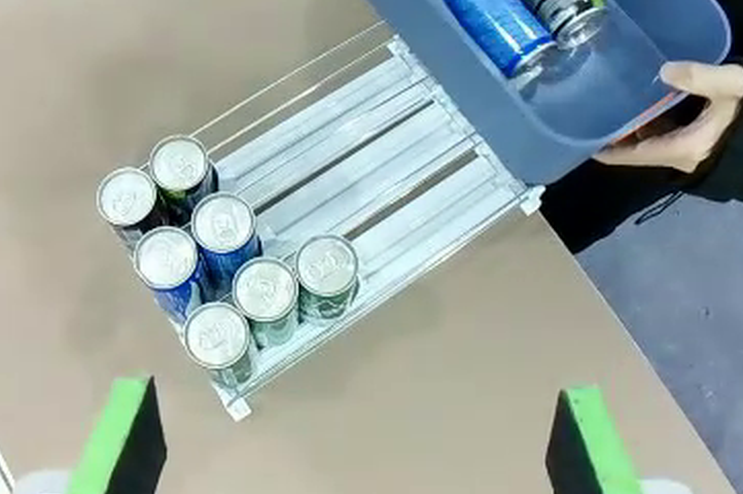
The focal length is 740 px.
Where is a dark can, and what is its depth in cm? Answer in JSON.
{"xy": [167, 262], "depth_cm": 57.3}
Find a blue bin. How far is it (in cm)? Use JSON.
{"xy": [665, 19], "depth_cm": 56.2}
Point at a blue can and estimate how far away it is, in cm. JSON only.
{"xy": [488, 9], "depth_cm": 51.5}
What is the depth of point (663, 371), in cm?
163.5
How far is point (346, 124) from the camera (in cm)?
77.7
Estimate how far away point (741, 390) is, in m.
1.624
